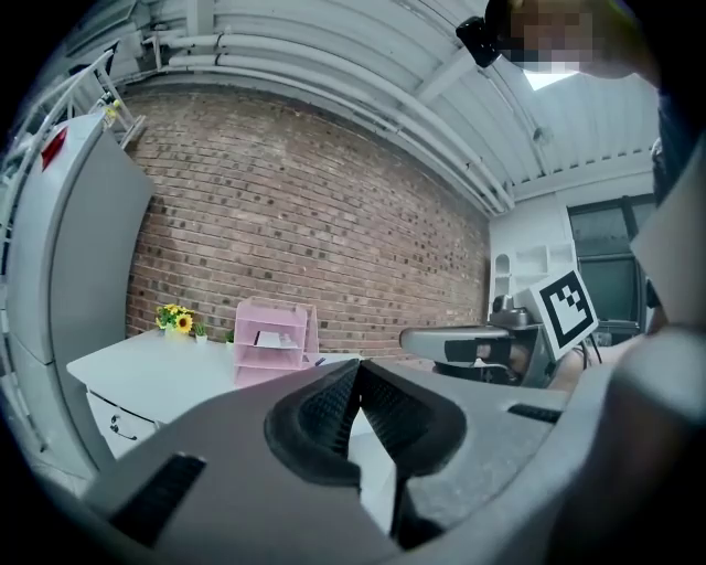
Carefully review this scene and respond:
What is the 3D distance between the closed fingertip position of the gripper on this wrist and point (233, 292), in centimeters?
90.6

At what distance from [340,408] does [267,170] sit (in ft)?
3.79

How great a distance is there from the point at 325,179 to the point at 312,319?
0.88 metres

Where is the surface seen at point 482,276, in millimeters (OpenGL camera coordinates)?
(1624, 48, -1812)

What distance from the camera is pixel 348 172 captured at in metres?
1.04

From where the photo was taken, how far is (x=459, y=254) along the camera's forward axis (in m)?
1.57

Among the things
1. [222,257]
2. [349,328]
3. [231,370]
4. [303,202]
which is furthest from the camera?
[349,328]

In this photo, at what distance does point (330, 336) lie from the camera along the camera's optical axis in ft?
3.19

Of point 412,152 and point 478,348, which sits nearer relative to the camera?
point 478,348

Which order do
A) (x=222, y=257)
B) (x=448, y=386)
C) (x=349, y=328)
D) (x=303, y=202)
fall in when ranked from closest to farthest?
(x=448, y=386)
(x=222, y=257)
(x=303, y=202)
(x=349, y=328)

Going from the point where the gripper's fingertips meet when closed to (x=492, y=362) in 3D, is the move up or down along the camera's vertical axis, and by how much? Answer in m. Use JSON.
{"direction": "down", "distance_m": 0.019}

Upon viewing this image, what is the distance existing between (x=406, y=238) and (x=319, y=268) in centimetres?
72.4

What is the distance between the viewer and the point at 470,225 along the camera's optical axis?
172.2 centimetres

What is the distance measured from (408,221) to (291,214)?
0.89m

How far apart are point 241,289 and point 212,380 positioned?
480 mm

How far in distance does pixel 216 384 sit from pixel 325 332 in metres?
0.63

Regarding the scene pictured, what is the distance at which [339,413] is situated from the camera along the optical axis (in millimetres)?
80

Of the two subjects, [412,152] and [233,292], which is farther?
[412,152]

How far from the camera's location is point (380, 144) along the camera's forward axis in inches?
46.56

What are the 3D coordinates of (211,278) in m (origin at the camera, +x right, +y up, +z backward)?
(-0.739, 0.008, -0.704)

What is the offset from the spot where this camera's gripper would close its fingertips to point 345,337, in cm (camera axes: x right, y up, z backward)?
(-6.3, -30.6, -90.7)

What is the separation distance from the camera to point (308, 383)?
73mm

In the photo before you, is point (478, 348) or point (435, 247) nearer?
point (478, 348)

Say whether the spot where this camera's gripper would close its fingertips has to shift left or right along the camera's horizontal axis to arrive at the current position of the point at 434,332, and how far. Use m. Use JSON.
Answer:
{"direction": "right", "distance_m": 0.068}

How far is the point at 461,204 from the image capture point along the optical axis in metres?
1.67

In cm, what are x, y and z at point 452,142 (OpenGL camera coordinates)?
(88.2, 123.6, -111.3)

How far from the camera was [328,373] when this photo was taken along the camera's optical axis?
0.09m
